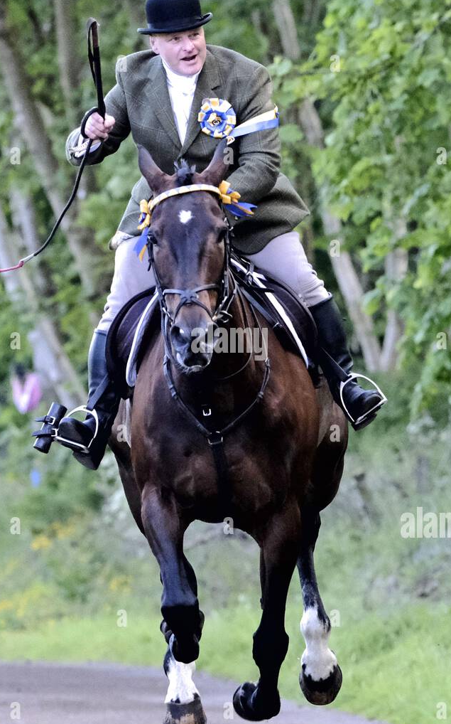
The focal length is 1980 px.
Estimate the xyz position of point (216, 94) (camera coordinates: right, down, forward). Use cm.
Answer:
(-4, -131, 974)

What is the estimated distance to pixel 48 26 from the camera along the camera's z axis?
27.9 m

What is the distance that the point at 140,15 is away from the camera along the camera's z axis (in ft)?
72.9

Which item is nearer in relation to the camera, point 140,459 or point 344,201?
point 140,459

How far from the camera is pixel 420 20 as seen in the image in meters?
15.7

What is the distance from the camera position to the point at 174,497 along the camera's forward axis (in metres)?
9.22

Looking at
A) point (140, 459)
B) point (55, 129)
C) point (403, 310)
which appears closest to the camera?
point (140, 459)

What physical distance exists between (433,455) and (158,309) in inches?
420

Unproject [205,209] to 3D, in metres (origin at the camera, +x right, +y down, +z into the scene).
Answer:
(-0.09, -0.66, 8.60)

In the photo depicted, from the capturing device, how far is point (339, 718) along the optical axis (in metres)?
14.9

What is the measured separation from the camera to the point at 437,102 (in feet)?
55.7

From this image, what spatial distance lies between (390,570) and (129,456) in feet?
27.5

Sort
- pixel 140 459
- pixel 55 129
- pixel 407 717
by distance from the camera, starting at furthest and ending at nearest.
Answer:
pixel 55 129 → pixel 407 717 → pixel 140 459

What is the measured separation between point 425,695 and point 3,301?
48.4 feet

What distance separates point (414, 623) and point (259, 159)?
7802 millimetres

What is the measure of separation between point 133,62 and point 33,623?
16.4 meters

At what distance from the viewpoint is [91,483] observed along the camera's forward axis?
28.0 meters

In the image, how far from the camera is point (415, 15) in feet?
52.7

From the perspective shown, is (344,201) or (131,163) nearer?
(344,201)

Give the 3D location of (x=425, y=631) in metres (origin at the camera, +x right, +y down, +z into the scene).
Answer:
(1.64, 2.21, 16.28)

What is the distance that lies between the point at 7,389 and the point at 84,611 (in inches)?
610

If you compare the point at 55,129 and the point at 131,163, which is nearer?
the point at 131,163

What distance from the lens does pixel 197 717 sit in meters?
9.52
